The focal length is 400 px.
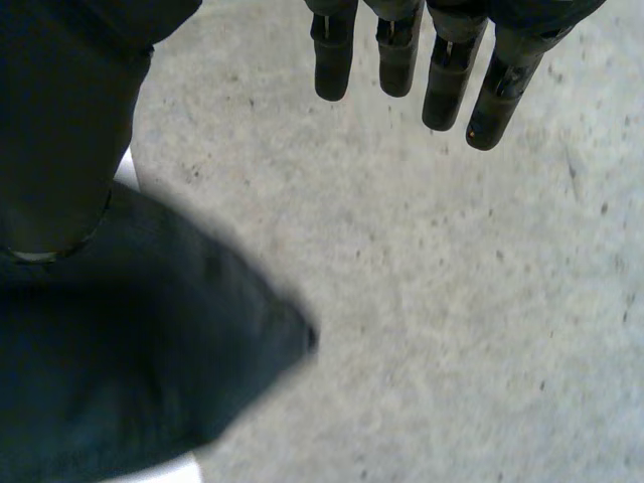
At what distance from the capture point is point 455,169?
519 mm

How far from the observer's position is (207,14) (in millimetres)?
517

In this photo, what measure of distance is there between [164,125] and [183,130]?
0.03 metres

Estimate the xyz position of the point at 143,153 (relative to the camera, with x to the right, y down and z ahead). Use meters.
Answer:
(-0.229, -0.111, 0.515)

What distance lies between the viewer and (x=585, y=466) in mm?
519

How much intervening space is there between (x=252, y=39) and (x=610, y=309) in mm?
593

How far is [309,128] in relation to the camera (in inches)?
20.37

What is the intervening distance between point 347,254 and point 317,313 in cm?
8.7

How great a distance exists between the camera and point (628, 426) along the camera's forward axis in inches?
20.47

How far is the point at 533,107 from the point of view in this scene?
0.52 meters

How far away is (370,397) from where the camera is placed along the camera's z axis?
0.52 meters

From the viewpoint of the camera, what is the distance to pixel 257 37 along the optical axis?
51.8 cm

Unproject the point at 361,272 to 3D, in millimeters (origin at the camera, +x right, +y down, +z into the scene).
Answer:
(56, 44, 517)

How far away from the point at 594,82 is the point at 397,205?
1.019 feet

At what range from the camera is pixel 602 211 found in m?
0.52

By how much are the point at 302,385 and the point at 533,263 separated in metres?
0.34

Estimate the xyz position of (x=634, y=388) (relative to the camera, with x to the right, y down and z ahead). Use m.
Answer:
(0.419, 0.200, 0.521)

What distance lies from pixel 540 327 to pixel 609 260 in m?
0.13
